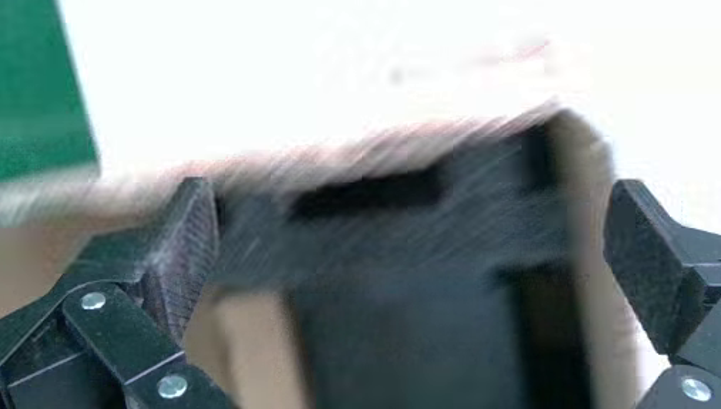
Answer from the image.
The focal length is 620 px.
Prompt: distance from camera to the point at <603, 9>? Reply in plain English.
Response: Measured from the camera, the point at <603, 9> is 34.2 centimetres away.

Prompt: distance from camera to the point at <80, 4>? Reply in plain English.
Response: Measured from the camera, the point at <80, 4> is 42.2 centimetres away.

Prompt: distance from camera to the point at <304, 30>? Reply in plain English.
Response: Measured from the camera, the point at <304, 30> is 38.9 centimetres away.

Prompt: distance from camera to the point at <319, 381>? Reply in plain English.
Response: Measured from the camera, the point at <319, 381> is 49.4 centimetres away.

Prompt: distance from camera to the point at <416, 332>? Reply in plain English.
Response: Measured from the camera, the point at <416, 332> is 45.9 centimetres away.

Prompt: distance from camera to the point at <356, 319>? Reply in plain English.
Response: Measured from the camera, the point at <356, 319> is 46.6 centimetres away.

